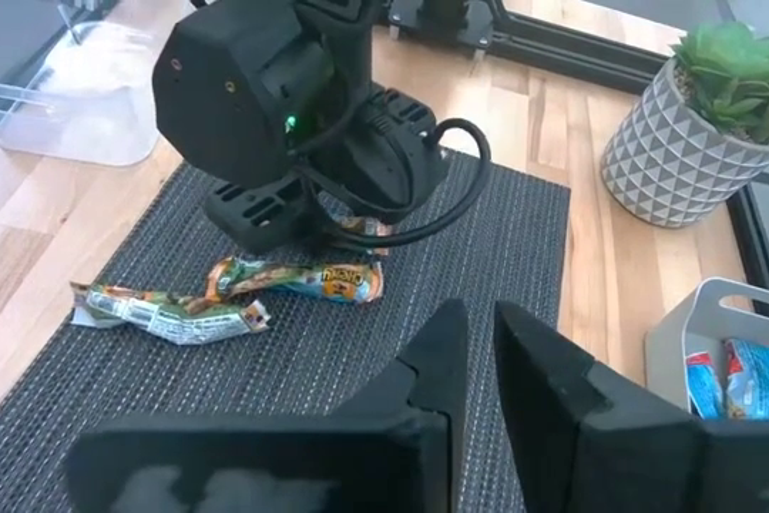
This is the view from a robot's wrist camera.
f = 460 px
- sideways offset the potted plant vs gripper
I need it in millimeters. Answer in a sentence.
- In the left-right direction, the potted plant is displaced from the claw by 246 millimetres right.
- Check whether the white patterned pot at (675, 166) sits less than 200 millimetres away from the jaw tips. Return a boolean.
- false
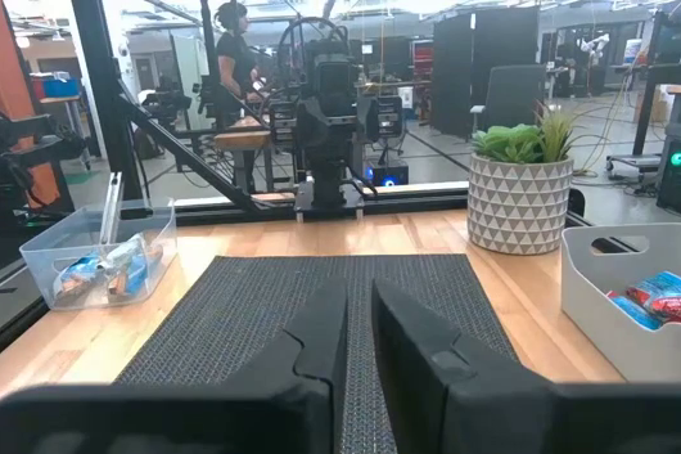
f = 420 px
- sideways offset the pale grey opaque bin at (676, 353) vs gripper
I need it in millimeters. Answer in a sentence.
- In the left-right direction, the pale grey opaque bin at (676, 353) is displaced from the claw by 226 millimetres right.
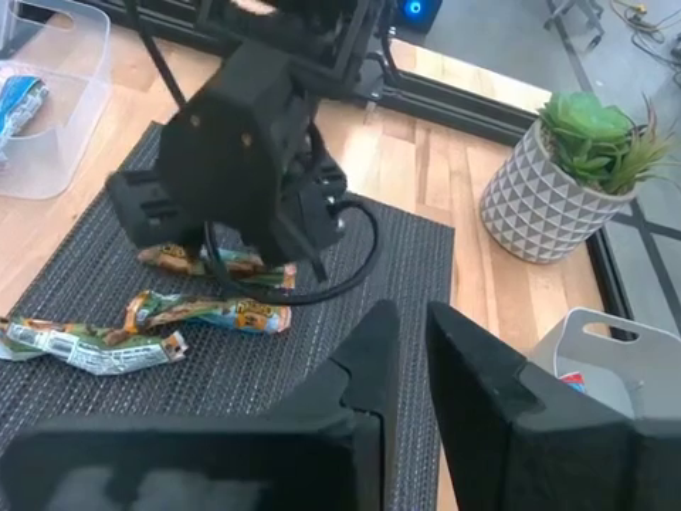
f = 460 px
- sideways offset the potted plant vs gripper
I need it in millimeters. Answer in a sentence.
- In the left-right direction, the potted plant is displaced from the claw by 212 millimetres right.
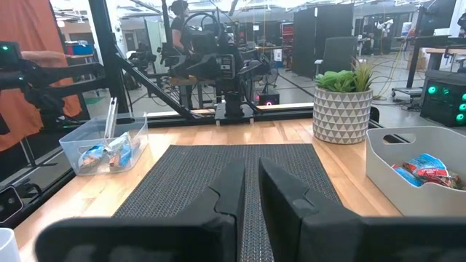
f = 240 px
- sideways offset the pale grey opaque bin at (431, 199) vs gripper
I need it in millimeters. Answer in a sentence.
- In the left-right direction, the pale grey opaque bin at (431, 199) is displaced from the claw by 226 millimetres right.
